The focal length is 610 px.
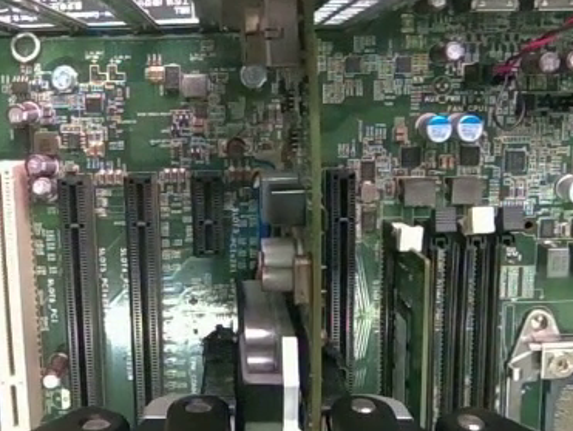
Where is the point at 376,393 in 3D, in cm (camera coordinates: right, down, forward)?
(2.9, 5.8, 20.8)

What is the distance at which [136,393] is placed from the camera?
0.20 meters

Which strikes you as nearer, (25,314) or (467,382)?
(25,314)

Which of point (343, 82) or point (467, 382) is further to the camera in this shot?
point (467, 382)

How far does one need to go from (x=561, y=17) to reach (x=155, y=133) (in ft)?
0.43

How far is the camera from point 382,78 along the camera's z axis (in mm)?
189

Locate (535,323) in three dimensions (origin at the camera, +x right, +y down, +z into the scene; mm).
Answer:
(81, 35, 211)

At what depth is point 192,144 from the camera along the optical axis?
18.7 centimetres

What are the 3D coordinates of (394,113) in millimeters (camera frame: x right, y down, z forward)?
(34, -32, 192)

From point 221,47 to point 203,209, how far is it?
50 millimetres

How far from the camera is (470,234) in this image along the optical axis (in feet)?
0.62

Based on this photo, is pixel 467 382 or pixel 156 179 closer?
pixel 156 179

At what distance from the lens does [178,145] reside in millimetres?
187

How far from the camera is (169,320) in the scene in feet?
0.65

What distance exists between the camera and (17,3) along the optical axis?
12.1cm

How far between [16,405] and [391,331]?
4.75 inches

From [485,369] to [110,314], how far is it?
4.89 inches

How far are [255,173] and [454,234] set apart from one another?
0.07 meters

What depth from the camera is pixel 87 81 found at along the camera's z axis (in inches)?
7.09

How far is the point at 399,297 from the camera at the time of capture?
195 mm

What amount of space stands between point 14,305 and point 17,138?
0.168 ft
